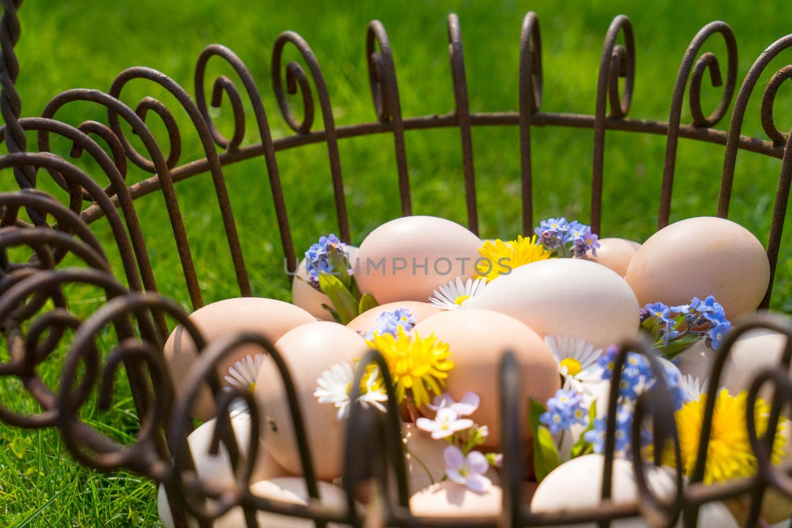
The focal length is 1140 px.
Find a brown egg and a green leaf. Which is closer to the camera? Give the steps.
Brown egg: pixel (566, 300), depth ≈ 37.6 cm
Green leaf: pixel (542, 443), depth ≈ 34.1 cm
Comparison: 34.1 < 37.6
Closer: green leaf
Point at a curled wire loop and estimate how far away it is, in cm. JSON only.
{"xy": [241, 128], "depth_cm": 49.0}
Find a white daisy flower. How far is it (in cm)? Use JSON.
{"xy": [342, 386], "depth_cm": 33.3}
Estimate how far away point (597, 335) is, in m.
0.378
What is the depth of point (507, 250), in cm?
42.9
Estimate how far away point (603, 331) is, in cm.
37.8
